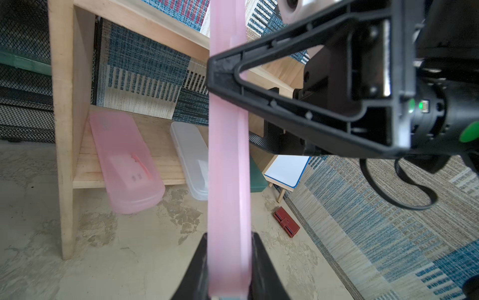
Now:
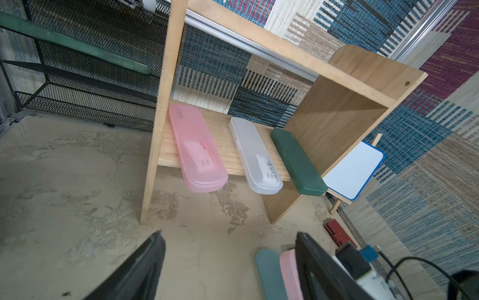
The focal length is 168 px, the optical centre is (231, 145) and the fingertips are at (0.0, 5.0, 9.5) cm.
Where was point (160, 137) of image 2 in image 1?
[69, 155]
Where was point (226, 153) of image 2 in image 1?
[166, 162]
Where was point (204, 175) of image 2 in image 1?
[134, 192]
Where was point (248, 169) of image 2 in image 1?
[189, 177]
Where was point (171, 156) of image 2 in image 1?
[92, 176]
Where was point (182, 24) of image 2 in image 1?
[71, 21]
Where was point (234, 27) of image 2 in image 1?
[141, 29]
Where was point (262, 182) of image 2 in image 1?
[203, 189]
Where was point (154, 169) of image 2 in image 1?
[69, 194]
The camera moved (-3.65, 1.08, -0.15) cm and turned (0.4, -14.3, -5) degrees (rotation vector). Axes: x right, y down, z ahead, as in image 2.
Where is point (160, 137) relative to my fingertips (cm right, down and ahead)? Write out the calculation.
Same point in image 1: (69, 155)
Lens distortion: small
Corrected for the turn = (69, 155) rotated by (-0.4, 14.3, 5) degrees = (135, 144)
Disparity in x = 135 − 160 = -25 px
Pixels from centre = 135 − 231 = -96 px
Depth = (focal length × move right − pixels from centre × move ahead) ÷ disparity = (168 × (-3.65) − (-96) × (-0.15)) ÷ (-25) = (-613.2 − 14.4) ÷ (-25) = -627.6 ÷ (-25) = 25.1 cm
Right of the camera = (x − centre x) × depth ÷ focal length = (160 − 231) × 25.1 ÷ 168 = -10.6 cm
Down from the camera = (y − centre y) × depth ÷ focal length = (137 − 145) × 25.1 ÷ 168 = -1.2 cm
From the fingertips = (right, down, depth) − fingertips = (-10.6, -1.2, 25.1) − (0.0, 5.0, 9.5) = (-10.6, -6.2, 15.6) cm
Would the fingertips close on that exact spot? no
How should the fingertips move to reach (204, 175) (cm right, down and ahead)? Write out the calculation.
Same point in image 1: (134, 192)
Lens distortion: small
Corrected for the turn = (134, 192) rotated by (-0.4, 14.3, 5) degrees = (180, 182)
Disparity in x = 180 − 204 = -24 px
Pixels from centre = 180 − 231 = -51 px
Depth = (focal length × move right − pixels from centre × move ahead) ÷ disparity = (168 × (-3.65) − (-51) × (-0.15)) ÷ (-24) = (-613.2 − 7.65) ÷ (-24) = -620.85 ÷ (-24) = 25.9 cm
Right of the camera ≈ -4.3 cm
Down from the camera ≈ 4.3 cm
From the fingertips = (right, down, depth) − fingertips = (-4.3, 4.3, 25.9) − (0.0, 5.0, 9.5) = (-4.3, -0.7, 16.4) cm
Would the fingertips close on that exact spot? no
